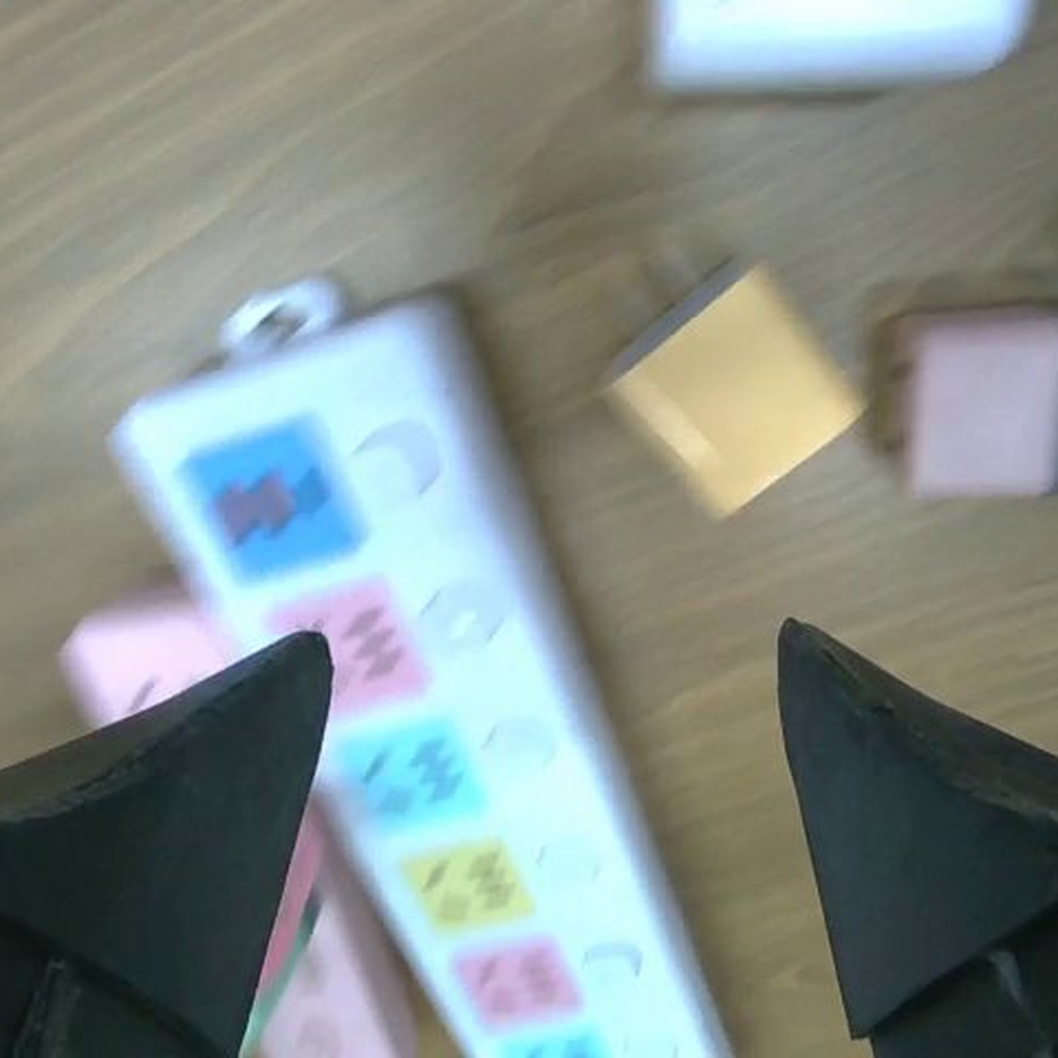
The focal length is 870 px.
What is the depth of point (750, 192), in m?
0.199
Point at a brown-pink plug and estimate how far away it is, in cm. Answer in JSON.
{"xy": [997, 397], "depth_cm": 19.1}
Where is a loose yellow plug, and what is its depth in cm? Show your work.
Location: (737, 386)
Edge pixels: (657, 453), (808, 328)
Apparent span = sqrt((808 - 657)**2 + (453 - 328)**2) = 196 px
True span ~ 4.3 cm
Distance from the camera = focal length * true span / apparent span = 870 * 4.3 / 196 = 19.1 cm
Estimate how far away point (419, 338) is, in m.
0.185
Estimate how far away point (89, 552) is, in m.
0.241
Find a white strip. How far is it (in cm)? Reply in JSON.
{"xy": [424, 728], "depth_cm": 22.7}
